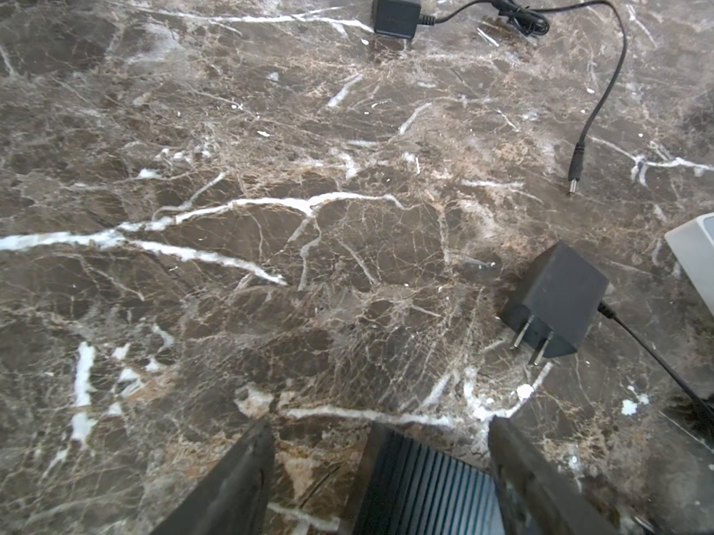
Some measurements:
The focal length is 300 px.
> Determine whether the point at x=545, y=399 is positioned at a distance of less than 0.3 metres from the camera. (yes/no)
Yes.
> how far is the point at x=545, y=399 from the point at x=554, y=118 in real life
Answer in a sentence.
The straight-line distance between the point at x=554, y=118 and the point at x=545, y=399 is 0.210 metres.
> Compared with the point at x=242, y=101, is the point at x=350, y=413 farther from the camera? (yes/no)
No.
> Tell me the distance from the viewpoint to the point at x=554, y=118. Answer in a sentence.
The camera's distance to the point at x=554, y=118 comes out to 0.237 metres.
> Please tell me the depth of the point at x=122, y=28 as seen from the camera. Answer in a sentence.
Looking through the camera, the point at x=122, y=28 is about 0.221 metres away.
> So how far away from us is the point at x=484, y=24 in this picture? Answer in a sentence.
The camera is separated from the point at x=484, y=24 by 0.273 metres.
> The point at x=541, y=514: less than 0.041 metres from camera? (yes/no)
No.
